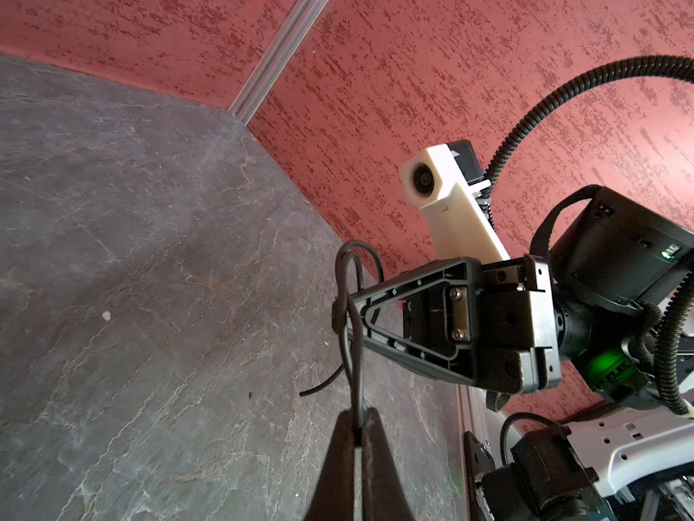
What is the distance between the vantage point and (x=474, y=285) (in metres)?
0.166

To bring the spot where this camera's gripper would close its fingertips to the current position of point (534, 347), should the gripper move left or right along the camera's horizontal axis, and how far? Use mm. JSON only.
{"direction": "right", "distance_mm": 89}

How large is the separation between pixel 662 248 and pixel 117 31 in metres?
0.592

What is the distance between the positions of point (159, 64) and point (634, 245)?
61.5cm

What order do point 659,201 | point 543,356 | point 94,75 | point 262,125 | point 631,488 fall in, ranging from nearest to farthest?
1. point 543,356
2. point 631,488
3. point 94,75
4. point 659,201
5. point 262,125

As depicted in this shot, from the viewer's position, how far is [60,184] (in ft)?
0.865

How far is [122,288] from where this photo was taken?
0.248 metres

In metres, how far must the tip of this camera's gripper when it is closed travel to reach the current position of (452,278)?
0.101

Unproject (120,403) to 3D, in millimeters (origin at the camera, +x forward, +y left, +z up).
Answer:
(202, 150, -89)

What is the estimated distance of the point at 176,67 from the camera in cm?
49.1

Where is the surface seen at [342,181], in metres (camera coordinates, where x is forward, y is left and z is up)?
(0.673, 0.010, 0.170)

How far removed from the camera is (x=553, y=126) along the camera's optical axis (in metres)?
0.531

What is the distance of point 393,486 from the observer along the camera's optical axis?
6.4 centimetres

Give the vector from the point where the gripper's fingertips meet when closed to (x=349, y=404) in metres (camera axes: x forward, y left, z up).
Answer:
(0.258, -0.001, -0.111)

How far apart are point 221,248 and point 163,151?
0.499 ft

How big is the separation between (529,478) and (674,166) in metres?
0.559

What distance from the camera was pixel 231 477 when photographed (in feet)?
0.723

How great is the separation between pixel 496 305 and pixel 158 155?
0.415 metres

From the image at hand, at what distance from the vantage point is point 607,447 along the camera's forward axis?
1.075 ft

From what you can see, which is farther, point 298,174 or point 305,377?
point 298,174

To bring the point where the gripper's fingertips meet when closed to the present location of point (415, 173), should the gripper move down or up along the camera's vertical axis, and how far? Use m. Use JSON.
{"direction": "up", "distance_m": 0.106}

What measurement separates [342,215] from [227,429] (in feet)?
1.692

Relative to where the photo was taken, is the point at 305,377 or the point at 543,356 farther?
the point at 305,377

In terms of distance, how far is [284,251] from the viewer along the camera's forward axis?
1.489 feet

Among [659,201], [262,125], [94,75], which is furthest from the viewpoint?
[262,125]

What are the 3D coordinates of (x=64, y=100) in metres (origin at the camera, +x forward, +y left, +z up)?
(0.322, 0.301, 0.160)

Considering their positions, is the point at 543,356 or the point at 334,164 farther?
the point at 334,164
